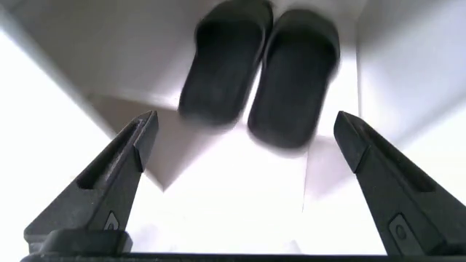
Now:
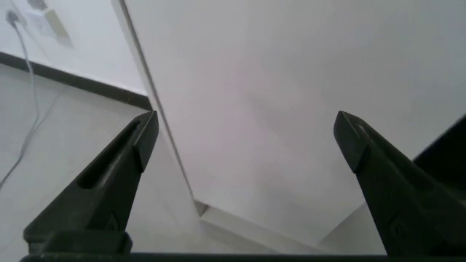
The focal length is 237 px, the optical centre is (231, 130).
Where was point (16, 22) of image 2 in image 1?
out of view
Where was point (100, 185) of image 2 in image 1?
on the gripper
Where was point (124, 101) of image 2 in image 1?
out of view
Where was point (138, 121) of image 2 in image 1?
on the gripper
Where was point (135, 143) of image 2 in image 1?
on the gripper
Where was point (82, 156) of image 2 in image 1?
out of view
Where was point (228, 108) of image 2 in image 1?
out of view
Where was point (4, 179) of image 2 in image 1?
out of view
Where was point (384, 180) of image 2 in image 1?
on the gripper
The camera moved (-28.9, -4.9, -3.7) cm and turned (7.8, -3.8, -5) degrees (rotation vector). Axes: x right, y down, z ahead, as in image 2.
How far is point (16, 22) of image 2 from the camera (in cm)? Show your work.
Match in image 1: out of view, so can't triangulate
Estimated depth ≈ 77.8 cm
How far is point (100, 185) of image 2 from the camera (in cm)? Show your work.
Match in image 1: it moves with the camera, so can't triangulate
Estimated depth ≈ 8.1 cm
